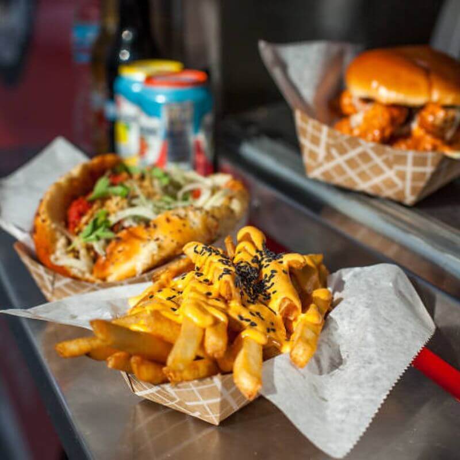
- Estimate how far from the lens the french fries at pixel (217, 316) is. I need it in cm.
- 54.9 centimeters
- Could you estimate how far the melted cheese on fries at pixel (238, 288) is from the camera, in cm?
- 57.1 centimeters
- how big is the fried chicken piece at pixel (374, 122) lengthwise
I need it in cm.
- 6.6 centimeters
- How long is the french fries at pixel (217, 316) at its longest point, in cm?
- 17.7 centimeters
